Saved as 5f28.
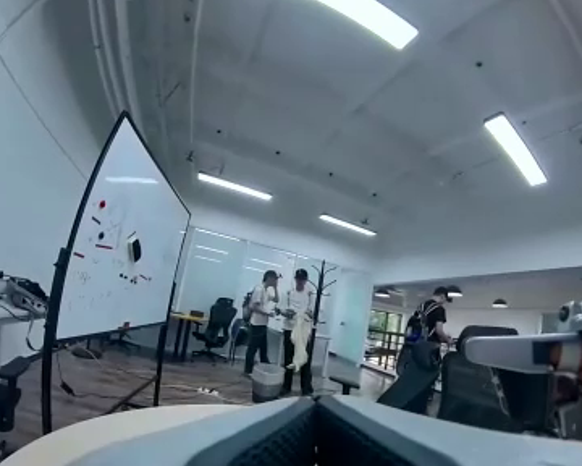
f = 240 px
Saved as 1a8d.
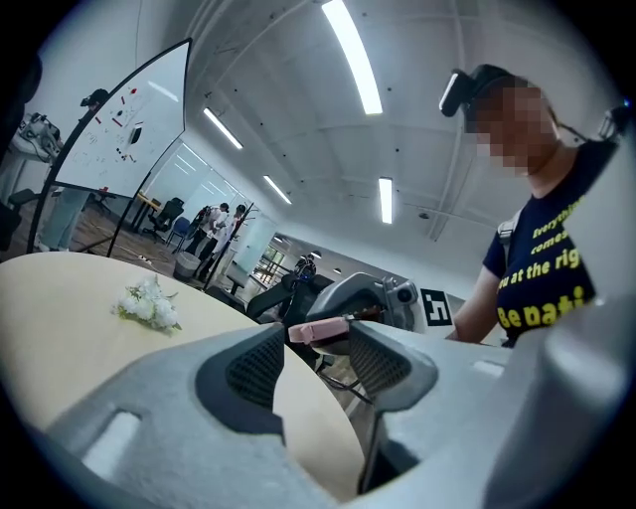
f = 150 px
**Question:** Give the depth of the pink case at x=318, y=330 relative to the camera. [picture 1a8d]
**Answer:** 0.4 feet.

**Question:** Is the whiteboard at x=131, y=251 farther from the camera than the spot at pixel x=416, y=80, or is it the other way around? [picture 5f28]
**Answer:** The spot at pixel x=416, y=80.

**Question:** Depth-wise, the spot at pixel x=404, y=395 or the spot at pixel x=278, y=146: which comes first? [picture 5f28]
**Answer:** The spot at pixel x=404, y=395.

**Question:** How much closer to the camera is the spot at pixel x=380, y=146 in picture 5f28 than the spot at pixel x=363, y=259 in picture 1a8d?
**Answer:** 1.9 feet.

